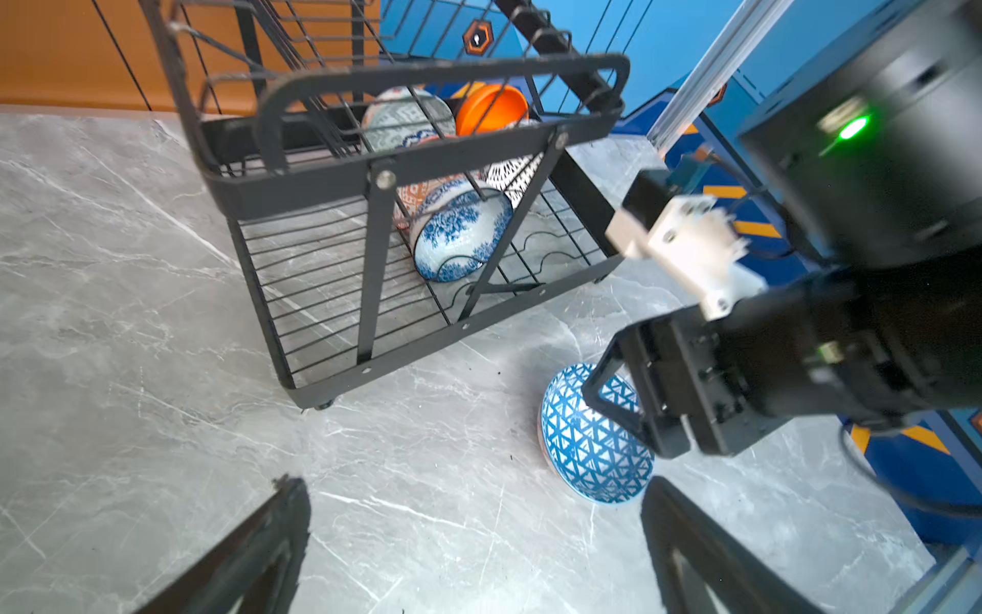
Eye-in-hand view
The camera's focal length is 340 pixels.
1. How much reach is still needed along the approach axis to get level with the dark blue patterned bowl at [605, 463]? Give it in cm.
16.7cm more.
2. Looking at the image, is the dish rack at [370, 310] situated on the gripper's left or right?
left
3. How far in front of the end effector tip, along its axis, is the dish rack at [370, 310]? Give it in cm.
About 12.8cm along the axis.
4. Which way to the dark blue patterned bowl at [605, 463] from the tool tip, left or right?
Easy: right.
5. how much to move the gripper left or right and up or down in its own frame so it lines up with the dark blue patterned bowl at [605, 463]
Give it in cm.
Move the gripper 12.4cm right and 19.0cm down.
